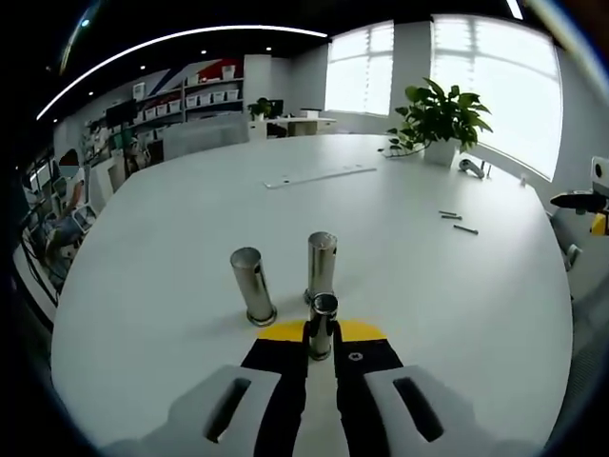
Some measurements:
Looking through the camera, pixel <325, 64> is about 3.22 m away.
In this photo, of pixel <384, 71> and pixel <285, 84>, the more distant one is pixel <285, 84>.
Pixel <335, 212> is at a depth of 0.29 m.
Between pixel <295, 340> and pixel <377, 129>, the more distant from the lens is pixel <377, 129>.
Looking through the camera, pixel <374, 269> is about 0.20 m away.
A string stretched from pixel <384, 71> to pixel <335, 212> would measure 3.36 m.
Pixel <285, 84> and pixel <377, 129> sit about 3.32 m from each other.
